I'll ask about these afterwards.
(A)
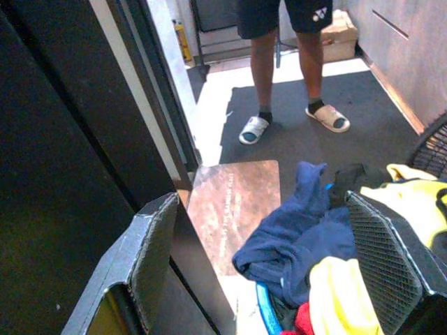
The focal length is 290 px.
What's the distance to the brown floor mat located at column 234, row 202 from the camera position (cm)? 105.5 centimetres.
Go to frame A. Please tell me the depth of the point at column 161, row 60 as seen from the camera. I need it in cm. 98.3 centimetres.
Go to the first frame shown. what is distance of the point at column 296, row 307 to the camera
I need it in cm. 29.3 centimetres.
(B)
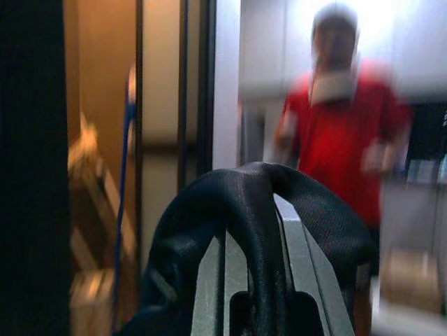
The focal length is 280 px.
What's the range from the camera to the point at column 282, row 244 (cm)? 8.2 centimetres.
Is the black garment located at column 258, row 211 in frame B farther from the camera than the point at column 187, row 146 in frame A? No.
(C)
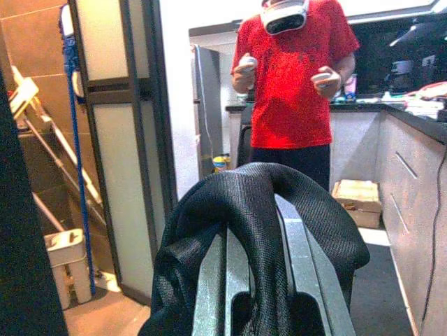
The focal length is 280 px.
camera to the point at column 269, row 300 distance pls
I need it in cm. 6.9 centimetres.
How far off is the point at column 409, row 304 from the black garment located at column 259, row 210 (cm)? 136.2 centimetres.
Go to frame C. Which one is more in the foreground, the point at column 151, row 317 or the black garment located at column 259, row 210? The black garment located at column 259, row 210.
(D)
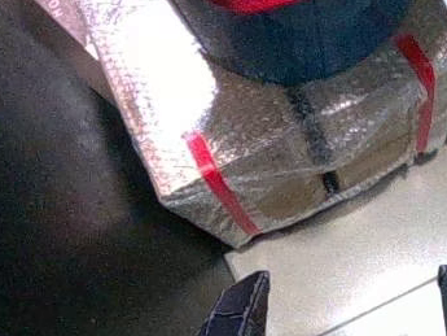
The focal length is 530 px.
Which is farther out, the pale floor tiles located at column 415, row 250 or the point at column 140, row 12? The pale floor tiles located at column 415, row 250.
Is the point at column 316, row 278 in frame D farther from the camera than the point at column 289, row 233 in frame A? Yes.
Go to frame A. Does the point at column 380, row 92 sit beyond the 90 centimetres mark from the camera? Yes.
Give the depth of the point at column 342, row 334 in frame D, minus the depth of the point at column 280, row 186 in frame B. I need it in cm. 53.7 centimetres.
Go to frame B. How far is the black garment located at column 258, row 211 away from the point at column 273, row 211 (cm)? 0.8 centimetres.
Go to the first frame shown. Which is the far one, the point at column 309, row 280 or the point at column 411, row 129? The point at column 411, row 129.
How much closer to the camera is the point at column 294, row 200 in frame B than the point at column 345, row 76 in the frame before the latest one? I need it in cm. 96.4 centimetres.
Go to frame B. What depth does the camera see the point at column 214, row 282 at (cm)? 7.2 centimetres.
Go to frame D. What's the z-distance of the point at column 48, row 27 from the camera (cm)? 56.3 centimetres.
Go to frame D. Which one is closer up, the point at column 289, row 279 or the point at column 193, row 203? The point at column 193, row 203.
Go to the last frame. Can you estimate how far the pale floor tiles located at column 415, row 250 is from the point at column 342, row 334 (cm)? 14.5 centimetres.
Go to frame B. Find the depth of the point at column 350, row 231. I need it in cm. 10.6 centimetres.
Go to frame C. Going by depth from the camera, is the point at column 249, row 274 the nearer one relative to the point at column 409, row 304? Yes.
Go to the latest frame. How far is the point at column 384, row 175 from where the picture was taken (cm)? 70.7 centimetres.
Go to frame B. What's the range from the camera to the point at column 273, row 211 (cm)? 9.0 centimetres.
